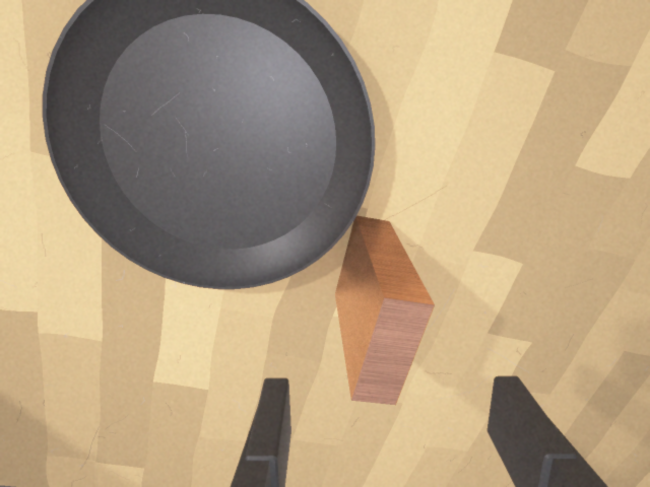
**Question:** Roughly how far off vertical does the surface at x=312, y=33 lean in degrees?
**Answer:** 46°

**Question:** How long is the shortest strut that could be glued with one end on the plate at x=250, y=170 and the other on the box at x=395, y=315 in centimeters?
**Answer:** 0.5 cm

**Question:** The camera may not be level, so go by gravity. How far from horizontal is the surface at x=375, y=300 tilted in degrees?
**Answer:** 90°

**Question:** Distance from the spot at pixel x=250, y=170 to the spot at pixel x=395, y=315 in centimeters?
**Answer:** 11.6 cm

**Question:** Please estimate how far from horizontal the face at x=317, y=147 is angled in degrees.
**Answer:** 0°

